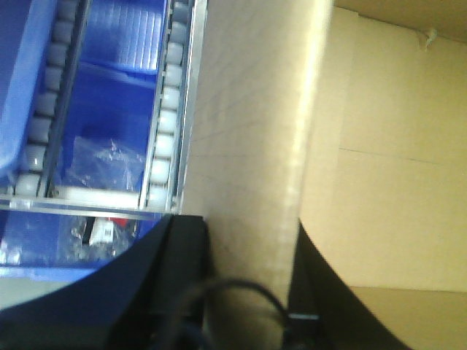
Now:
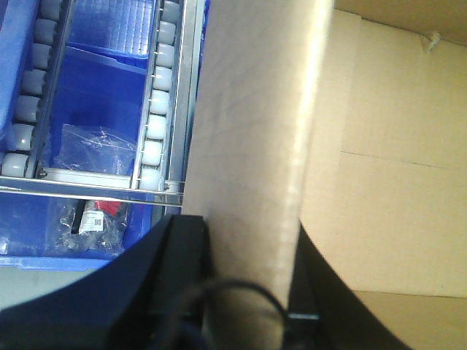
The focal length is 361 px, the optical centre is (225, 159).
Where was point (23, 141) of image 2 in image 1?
[36, 162]
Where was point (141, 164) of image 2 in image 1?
[149, 182]
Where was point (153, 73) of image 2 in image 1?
[161, 93]
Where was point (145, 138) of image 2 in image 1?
[153, 157]
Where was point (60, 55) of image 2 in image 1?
[71, 76]
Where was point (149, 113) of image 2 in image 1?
[157, 131]
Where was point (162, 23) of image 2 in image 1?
[170, 43]
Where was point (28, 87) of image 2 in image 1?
[41, 108]
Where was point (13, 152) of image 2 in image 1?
[26, 173]
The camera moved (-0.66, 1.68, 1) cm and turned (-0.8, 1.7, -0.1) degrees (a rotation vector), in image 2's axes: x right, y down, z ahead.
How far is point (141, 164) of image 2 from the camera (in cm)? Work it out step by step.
Match in image 1: (149, 182)
Lens distortion: small
With the camera's turn undone = (149, 182) rotated by (0.8, -1.7, 0.1) degrees = (138, 177)
Shift in y = 177 − 164 = 13 px
Pixels from centre = 177 − 159 = 18 px
Depth = (focal length × move down − pixels from centre × move ahead) / shift = (361 × 1.68 − 18 × 1) / 13 = (606.48 − 18) / 13 = 588.48 / 13 = 45.3 cm
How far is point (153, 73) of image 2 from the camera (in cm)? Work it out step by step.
Match in image 1: (161, 93)
Lens distortion: small
With the camera's turn undone = (161, 93) rotated by (0.8, -1.7, 0.1) degrees = (150, 87)
Shift in y = 87 − 73 = 14 px
Pixels from centre = 87 − 159 = -72 px
Depth = (focal length × move down − pixels from centre × move ahead) / shift = (361 × 1.68 − (-72) × 1) / 14 = (606.48 − (-72)) / 14 = 678.48 / 14 = 48.5 cm
